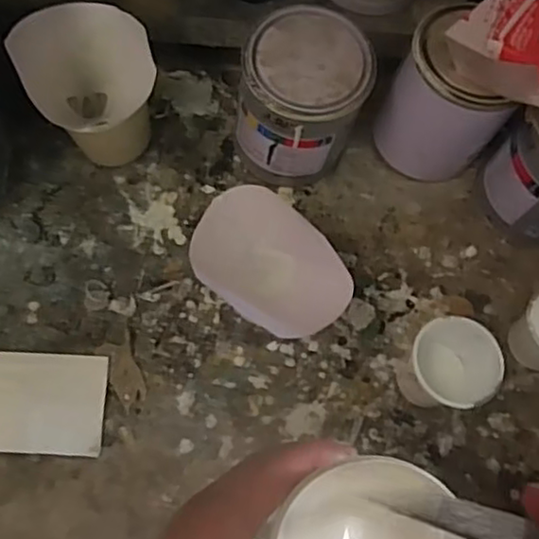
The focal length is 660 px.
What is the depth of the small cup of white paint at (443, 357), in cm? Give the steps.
Endpoints: (396, 368), (505, 368)
Real span ≈ 9.0 cm
Apparent span = 505 - 396 = 109 px
Distance from the camera = focal length * real span / apparent span = 660 * 9.0 / 109 = 54.5 cm
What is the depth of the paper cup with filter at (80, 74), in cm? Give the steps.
Endpoints: (97, 2), (97, 165)
Real span ≈ 14.5 cm
Apparent span = 165 - 2 = 163 px
Distance from the camera = focal length * real span / apparent span = 660 * 14.5 / 163 = 58.7 cm
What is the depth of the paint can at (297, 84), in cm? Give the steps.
Endpoints: (305, 5), (305, 183)
Real span ≈ 16.0 cm
Apparent span = 183 - 5 = 178 px
Distance from the camera = focal length * real span / apparent span = 660 * 16.0 / 178 = 59.3 cm
